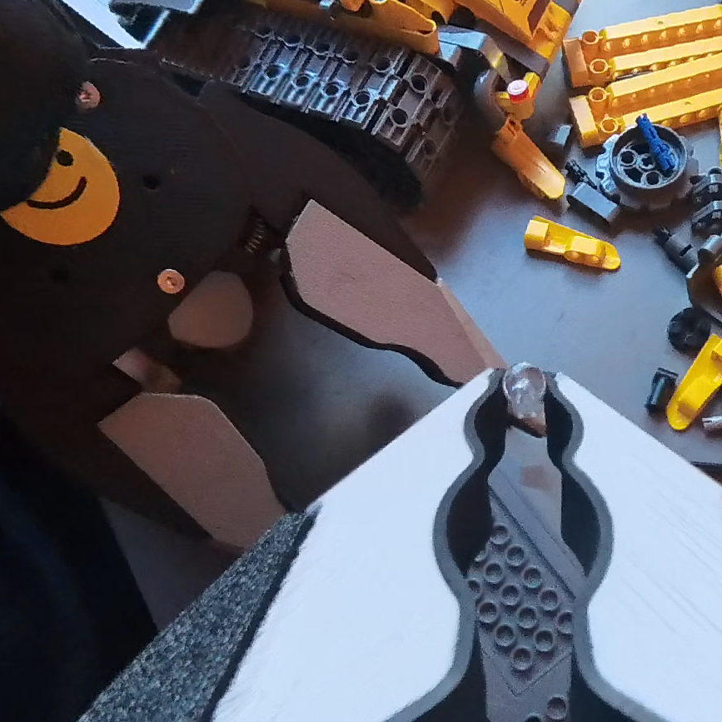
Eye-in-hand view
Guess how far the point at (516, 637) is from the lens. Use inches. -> 6.9in
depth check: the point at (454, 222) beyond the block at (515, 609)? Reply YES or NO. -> YES
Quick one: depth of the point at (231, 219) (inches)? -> 7.3in
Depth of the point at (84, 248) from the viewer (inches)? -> 7.2in
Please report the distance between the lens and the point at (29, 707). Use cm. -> 24.0cm
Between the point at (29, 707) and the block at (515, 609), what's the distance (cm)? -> 16.5cm
